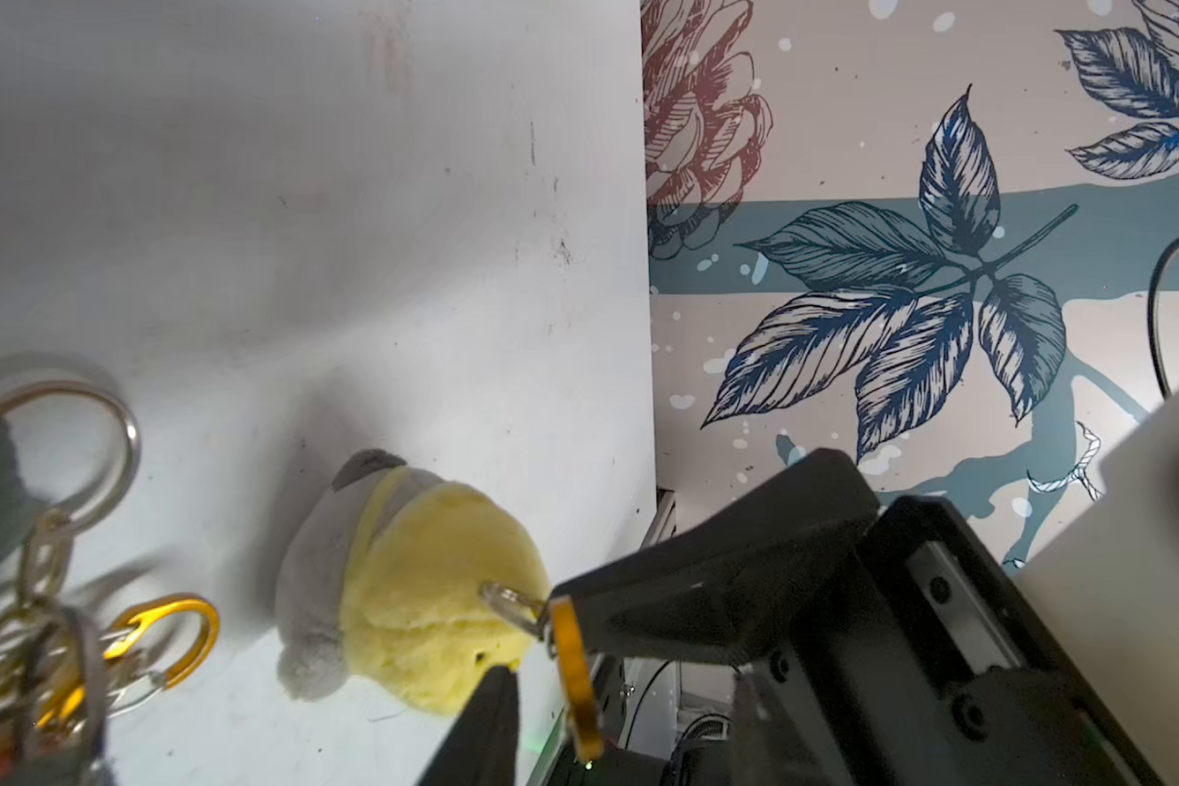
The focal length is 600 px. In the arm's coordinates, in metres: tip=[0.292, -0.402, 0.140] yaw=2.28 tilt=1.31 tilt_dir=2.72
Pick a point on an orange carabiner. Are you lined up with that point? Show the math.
Orange carabiner: at (573, 684)
Going straight down, the gripper lands at: (88, 598)
Gap right in the picture: about -0.004 m
Gap up in the picture: about 0.002 m
Picture right, in the arm's axes = (cos(yaw), sin(yaw)) = (cos(2.28), sin(2.28)) = (-0.651, 0.759)
Picture up, in the arm's axes = (-sin(yaw), cos(yaw)) = (-0.759, -0.651)
Move = gap right * picture right + gap up * picture up = -0.004 * (-0.651, 0.759) + 0.002 * (-0.759, -0.651) = (0.001, -0.004) m
New position = tip + move = (0.292, -0.402) + (0.001, -0.004) = (0.293, -0.406) m
Length of the move = sqrt(0.001^2 + (-0.004)^2) = 0.004 m
Lined up (within 0.02 m)? 0.004 < 0.02, so yes
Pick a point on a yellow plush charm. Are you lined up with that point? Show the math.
Yellow plush charm: at (417, 592)
Going straight down, the gripper lands at: (88, 598)
Gap right in the picture: about 0.029 m
Gap up in the picture: about -0.004 m
Picture right, in the arm's axes = (cos(yaw), sin(yaw)) = (cos(2.28), sin(2.28)) = (-0.651, 0.759)
Picture up, in the arm's axes = (-sin(yaw), cos(yaw)) = (-0.759, -0.651)
Move = gap right * picture right + gap up * picture up = 0.029 * (-0.651, 0.759) + (-0.004) * (-0.759, -0.651) = (-0.016, 0.025) m
New position = tip + move = (0.292, -0.402) + (-0.016, 0.025) = (0.276, -0.377) m
Length of the move = sqrt((-0.016)^2 + 0.025^2) = 0.030 m
Lined up (within 0.02 m)? 0.030 >= 0.02, so no
